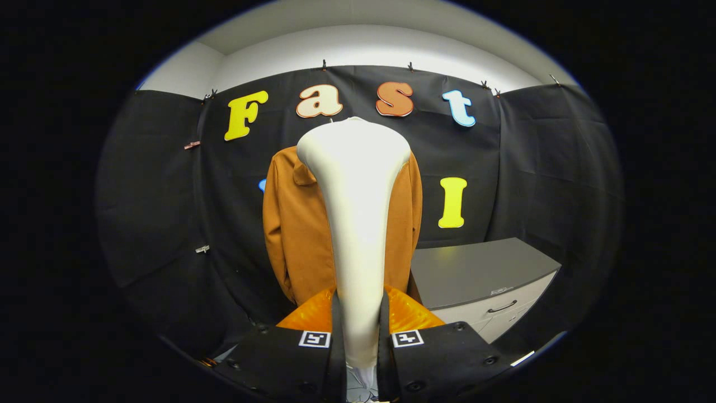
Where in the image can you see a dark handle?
[502,307]

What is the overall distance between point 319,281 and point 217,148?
97.6cm

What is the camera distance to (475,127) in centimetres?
83.3

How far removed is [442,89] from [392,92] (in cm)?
32.8

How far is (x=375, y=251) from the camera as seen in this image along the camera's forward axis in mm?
109

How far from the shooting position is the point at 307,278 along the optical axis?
1.503 feet

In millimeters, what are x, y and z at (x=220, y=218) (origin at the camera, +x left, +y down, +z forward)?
(798, 59, 806)

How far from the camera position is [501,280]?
351 millimetres

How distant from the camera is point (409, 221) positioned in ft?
1.51

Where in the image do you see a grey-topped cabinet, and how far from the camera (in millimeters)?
[475,268], 438 millimeters

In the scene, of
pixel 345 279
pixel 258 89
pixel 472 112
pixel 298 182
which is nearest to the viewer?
pixel 345 279

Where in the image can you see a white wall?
[369,47]

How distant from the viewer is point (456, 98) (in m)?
0.78

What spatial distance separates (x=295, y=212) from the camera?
437 millimetres

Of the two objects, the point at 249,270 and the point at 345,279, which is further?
the point at 249,270

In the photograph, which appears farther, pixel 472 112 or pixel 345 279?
pixel 472 112

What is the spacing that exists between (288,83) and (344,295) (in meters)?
1.10

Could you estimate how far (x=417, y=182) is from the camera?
18.50 inches

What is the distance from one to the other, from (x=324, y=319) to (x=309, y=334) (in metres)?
0.02

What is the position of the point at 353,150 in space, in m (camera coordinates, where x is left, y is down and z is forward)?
(0.006, -0.042, 0.108)
